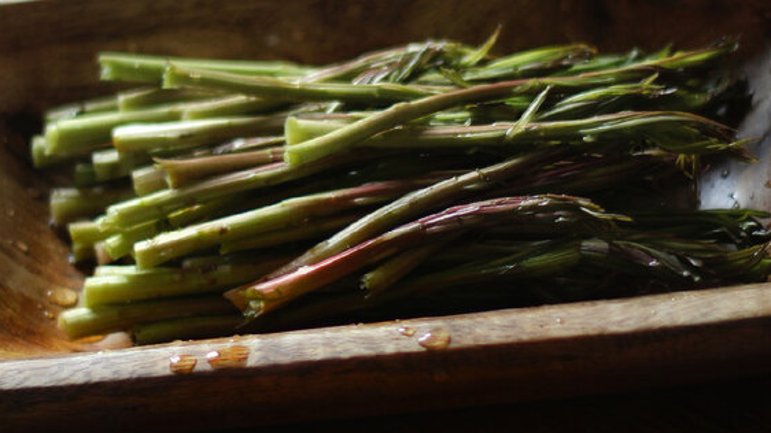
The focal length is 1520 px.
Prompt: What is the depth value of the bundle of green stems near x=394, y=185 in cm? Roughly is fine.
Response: The distance between the lens and the bundle of green stems near x=394, y=185 is 36cm.

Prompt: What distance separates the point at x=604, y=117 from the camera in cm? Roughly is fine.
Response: The point at x=604, y=117 appears at a camera distance of 36cm.

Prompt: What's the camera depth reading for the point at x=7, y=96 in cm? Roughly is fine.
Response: Along the camera's viewing axis, the point at x=7, y=96 is 40cm out.

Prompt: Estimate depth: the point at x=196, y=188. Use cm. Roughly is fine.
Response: The estimated depth of the point at x=196, y=188 from the camera is 37cm.

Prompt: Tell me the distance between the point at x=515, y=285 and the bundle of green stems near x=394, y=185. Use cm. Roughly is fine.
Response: In the real scene, the point at x=515, y=285 and the bundle of green stems near x=394, y=185 are separated by 4cm, point to point.

